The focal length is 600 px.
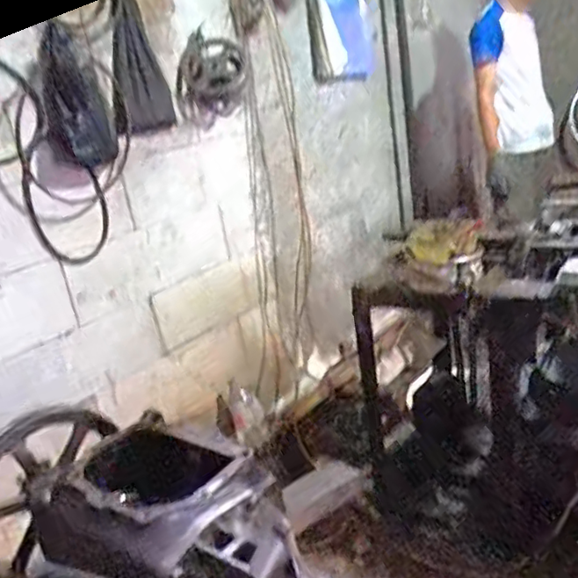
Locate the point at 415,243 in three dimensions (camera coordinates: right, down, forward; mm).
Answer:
(301, -108, 1436)

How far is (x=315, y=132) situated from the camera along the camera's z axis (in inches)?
87.09

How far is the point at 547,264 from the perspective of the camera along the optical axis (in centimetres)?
141.7

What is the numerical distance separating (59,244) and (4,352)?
0.311 m

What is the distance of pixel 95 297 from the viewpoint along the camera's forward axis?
173.3 cm

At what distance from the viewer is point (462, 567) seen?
153.0 centimetres

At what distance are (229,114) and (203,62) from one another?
222 millimetres

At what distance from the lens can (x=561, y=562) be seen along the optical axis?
141.2cm

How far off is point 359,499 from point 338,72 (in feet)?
4.844

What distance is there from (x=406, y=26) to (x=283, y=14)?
967 millimetres

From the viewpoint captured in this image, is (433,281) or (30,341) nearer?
(433,281)

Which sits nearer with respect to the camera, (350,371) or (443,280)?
(443,280)

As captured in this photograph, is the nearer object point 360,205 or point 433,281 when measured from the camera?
point 433,281

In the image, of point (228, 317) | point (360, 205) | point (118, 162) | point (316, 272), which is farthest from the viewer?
point (360, 205)

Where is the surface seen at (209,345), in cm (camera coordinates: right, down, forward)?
(-26.4, 18.8, 200.3)

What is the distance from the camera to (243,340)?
2050 millimetres

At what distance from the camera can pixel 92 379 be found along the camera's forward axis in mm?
1757

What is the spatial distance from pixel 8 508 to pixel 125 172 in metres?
0.968

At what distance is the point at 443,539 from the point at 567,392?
51.0 centimetres

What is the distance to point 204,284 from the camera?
77.21 inches

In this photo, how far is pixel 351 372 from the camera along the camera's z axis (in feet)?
8.325

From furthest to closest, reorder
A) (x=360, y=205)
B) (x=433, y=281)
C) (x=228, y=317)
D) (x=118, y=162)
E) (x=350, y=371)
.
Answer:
(x=360, y=205)
(x=350, y=371)
(x=228, y=317)
(x=118, y=162)
(x=433, y=281)

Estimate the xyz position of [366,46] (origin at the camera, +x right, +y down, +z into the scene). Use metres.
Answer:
(0.314, -0.980, 2.430)
